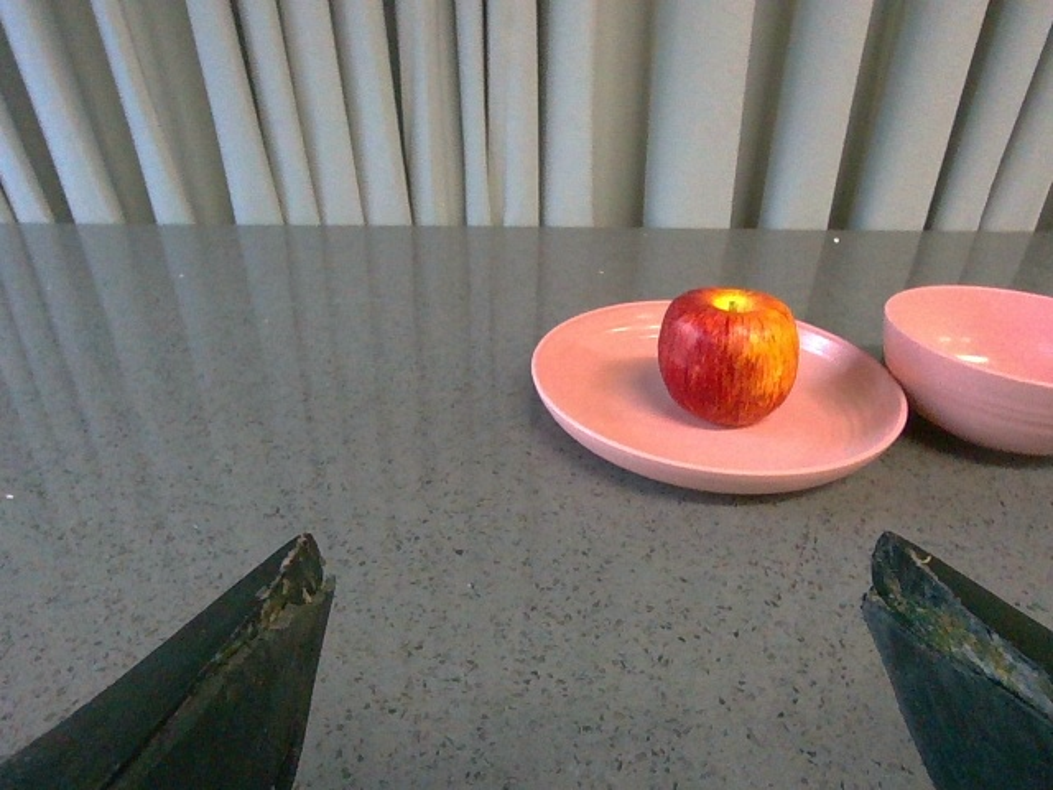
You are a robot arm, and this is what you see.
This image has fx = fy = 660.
The physical width of the apple comes out to 7 cm.
The apple at (729, 344) and the shallow pink plate at (594, 366) sit about 10 cm from each other.
Of the shallow pink plate at (594, 366) and the apple, the camera is closer to the apple.
